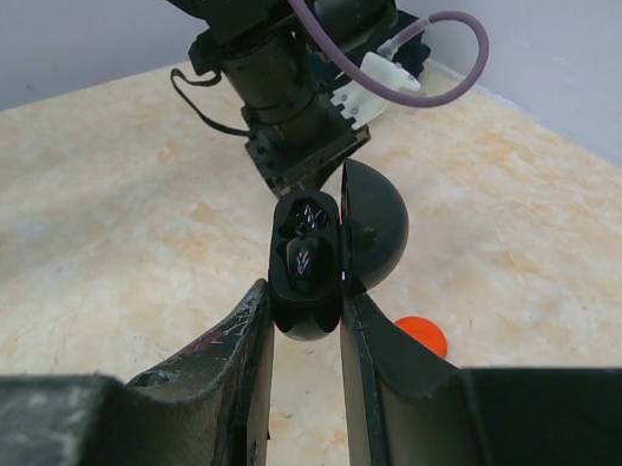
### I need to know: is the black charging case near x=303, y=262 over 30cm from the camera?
no

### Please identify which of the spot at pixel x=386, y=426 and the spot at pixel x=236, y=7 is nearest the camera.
That would be the spot at pixel x=386, y=426.

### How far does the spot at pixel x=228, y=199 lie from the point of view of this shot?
It's 49.6cm away.

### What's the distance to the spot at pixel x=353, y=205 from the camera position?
Depth: 12.4cm.

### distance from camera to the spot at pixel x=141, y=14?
Looks like 69.2cm.

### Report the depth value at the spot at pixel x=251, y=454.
Its depth is about 8.6cm.

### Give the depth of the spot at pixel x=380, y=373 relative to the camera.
About 7.6cm from the camera.

